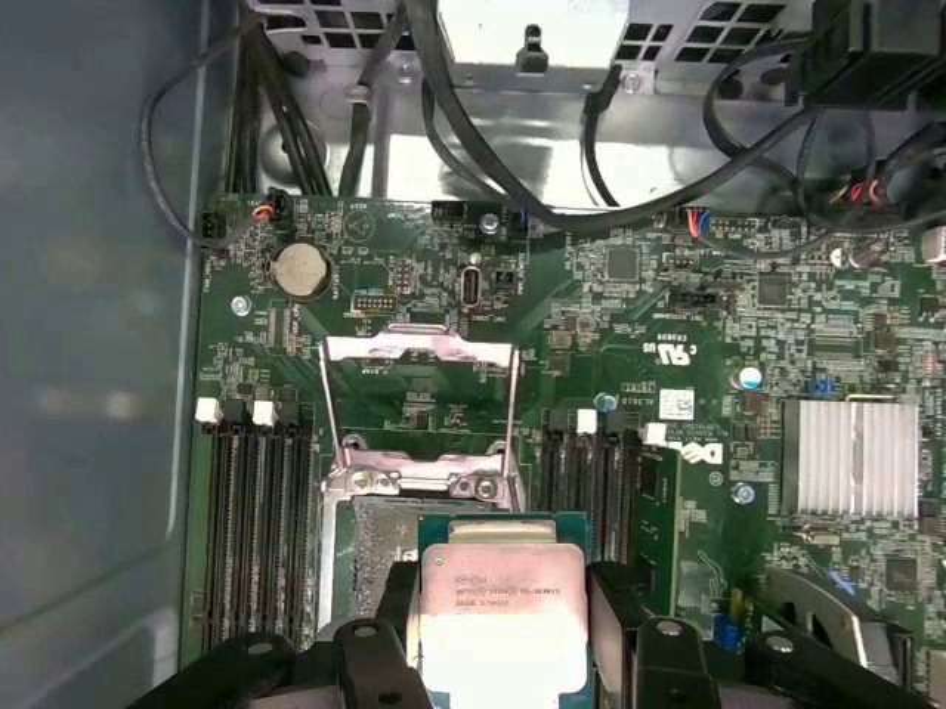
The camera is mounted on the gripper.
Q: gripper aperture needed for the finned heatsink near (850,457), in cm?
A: 4.7 cm
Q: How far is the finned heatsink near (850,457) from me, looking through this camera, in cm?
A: 21.1 cm
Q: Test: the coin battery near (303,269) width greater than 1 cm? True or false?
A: True
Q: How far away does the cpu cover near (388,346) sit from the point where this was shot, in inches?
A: 8.7 in
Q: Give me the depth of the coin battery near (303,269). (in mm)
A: 220 mm
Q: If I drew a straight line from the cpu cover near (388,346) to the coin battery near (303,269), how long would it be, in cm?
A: 4.3 cm
